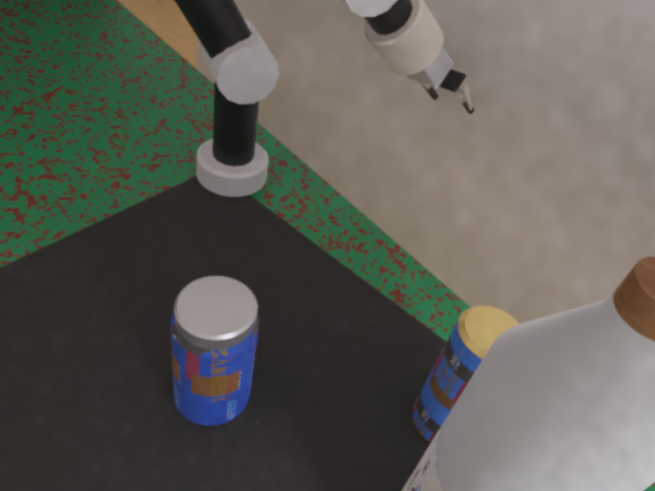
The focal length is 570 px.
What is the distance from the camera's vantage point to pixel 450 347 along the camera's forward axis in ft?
1.398

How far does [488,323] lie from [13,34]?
82.3 cm

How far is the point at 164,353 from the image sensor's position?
0.510 m

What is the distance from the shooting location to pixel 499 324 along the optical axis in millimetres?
418

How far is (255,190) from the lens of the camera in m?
0.679

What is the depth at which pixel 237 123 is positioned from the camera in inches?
24.38

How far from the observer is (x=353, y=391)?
1.683 feet

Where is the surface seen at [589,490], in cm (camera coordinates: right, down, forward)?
(10.7, 10.0, 22.9)

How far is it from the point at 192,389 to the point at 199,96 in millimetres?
515

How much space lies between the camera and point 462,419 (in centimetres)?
28.0

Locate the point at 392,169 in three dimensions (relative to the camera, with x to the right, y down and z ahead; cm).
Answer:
(10.5, -12.3, 91.1)

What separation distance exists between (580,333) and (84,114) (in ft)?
2.281

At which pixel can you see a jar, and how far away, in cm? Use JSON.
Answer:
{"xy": [213, 349], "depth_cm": 39.3}

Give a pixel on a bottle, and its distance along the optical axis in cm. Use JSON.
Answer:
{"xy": [559, 419], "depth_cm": 22.8}

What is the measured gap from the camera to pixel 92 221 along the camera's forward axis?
611 mm

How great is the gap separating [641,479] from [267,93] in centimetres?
48.3
